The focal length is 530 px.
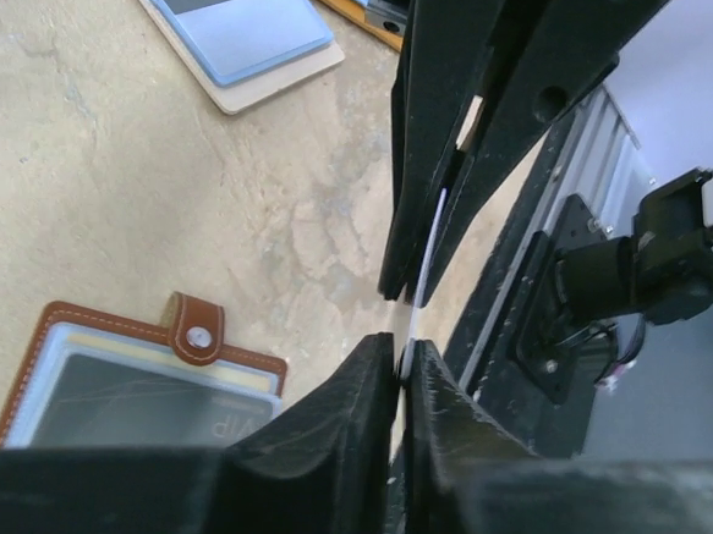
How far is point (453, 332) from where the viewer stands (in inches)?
13.81

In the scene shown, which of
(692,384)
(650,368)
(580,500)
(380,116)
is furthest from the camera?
(692,384)

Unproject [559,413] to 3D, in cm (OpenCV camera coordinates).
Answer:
(15.7, 11.4, 39.1)

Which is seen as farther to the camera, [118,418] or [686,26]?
[686,26]

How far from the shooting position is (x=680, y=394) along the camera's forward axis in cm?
53.6

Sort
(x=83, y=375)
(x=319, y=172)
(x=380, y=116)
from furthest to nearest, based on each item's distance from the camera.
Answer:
(x=380, y=116), (x=319, y=172), (x=83, y=375)

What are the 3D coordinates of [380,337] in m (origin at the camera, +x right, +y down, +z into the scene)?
(0.007, 0.019, 0.139)

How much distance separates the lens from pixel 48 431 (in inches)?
7.77

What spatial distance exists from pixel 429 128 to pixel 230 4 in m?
0.204

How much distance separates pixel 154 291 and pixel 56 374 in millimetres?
51

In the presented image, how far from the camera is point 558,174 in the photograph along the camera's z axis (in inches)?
19.19

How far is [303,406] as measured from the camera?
95 mm

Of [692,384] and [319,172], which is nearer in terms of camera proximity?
[319,172]

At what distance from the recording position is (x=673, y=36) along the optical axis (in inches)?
20.43

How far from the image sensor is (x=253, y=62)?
0.287 metres

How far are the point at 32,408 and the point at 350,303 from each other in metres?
0.154

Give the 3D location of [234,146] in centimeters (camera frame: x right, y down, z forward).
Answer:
(-6.2, -6.2, 28.0)

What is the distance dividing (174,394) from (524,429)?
0.246 metres

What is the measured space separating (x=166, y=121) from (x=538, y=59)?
19.7cm

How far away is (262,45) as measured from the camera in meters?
0.293

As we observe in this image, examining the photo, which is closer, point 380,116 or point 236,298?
point 236,298

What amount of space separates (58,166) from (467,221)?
17.4 cm

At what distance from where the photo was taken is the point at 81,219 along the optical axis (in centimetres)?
23.0
